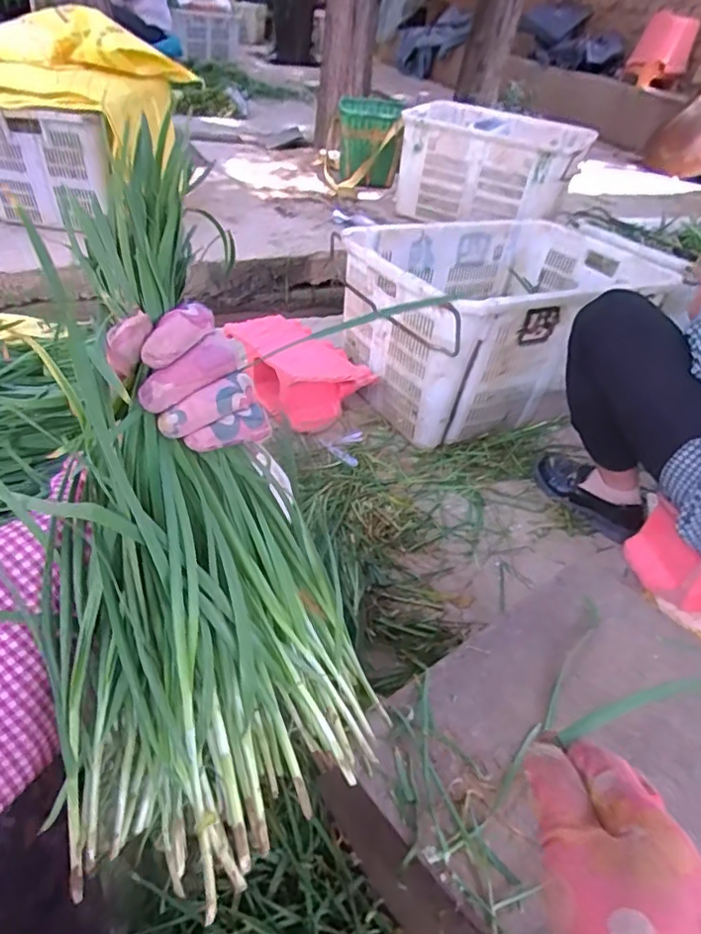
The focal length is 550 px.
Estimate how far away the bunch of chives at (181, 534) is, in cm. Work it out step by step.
Edge pixels: (141, 127), (242, 885)
Real span ≈ 40.0 cm
Span in the image = √((242 - 141)² + (885 - 127)²) = 765 px
Distance = focal length × real span / span in the image = 550 × 40.0 / 765 = 28.8 cm
